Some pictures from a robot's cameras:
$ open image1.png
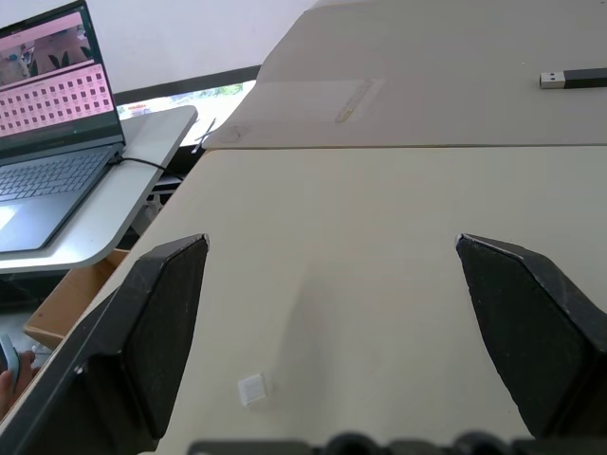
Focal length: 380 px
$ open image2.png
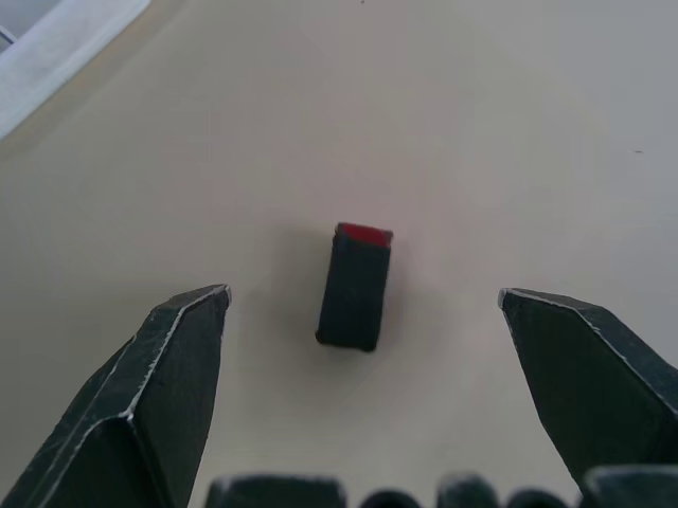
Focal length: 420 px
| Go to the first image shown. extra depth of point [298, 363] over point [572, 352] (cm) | 8.5 |
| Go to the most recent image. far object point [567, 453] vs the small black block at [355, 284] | small black block at [355, 284] |
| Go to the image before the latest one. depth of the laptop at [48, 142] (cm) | 65.6 |
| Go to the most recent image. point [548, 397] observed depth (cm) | 8.2 |
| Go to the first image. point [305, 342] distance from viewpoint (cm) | 15.3 |
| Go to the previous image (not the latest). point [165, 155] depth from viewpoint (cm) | 56.5 |
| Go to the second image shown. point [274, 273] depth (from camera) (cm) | 11.5 |
